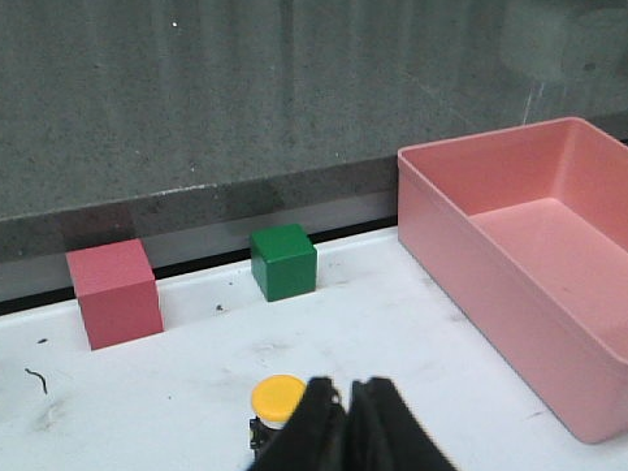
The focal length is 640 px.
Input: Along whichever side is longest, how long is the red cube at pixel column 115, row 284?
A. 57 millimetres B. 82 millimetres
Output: B
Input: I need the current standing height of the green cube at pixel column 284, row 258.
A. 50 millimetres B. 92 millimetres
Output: A
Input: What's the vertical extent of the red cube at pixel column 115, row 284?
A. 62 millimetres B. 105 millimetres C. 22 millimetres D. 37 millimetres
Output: A
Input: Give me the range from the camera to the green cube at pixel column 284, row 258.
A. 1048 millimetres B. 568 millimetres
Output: B
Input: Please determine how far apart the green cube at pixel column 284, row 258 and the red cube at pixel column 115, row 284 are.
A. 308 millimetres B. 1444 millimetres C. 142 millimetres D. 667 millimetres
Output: C
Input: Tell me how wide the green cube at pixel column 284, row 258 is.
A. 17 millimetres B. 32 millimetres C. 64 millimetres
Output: C
